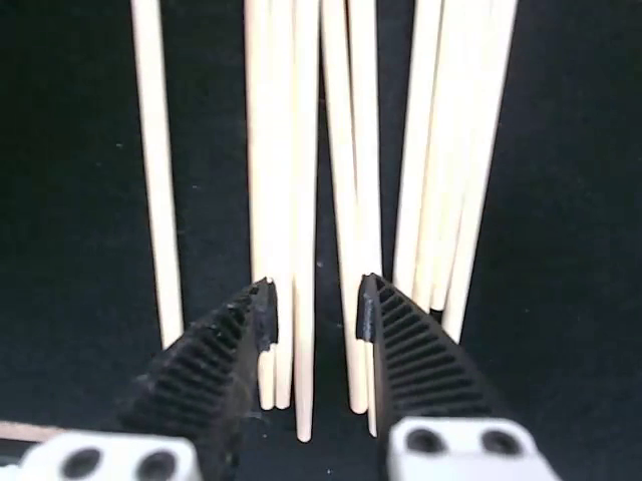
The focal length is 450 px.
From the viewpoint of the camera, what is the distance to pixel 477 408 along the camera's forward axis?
0.086 metres

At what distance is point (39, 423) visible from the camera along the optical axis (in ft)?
0.471

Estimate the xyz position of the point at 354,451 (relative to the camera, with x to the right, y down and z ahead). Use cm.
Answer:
(1.4, 7.6, 16.0)

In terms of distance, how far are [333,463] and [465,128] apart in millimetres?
121

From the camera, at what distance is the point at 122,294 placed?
0.432ft

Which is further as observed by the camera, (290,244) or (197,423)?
(290,244)

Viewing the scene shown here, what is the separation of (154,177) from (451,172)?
80 mm

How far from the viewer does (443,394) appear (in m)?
0.089

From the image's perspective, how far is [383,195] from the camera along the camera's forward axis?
129 mm

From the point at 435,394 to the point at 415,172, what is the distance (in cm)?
5.9

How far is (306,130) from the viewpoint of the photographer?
11.8 centimetres

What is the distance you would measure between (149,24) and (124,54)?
0.033 ft

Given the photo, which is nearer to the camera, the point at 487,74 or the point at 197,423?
the point at 197,423

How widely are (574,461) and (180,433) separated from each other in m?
0.158

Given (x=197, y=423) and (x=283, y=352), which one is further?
(x=283, y=352)

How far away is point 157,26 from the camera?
0.108 meters

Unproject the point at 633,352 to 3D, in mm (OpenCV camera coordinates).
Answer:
(109, 40, 156)

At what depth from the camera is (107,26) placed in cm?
10.9

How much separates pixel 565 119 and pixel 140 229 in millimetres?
121

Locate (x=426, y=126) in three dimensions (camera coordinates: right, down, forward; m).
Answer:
(0.029, -0.029, 0.121)

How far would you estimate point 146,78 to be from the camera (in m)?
0.111
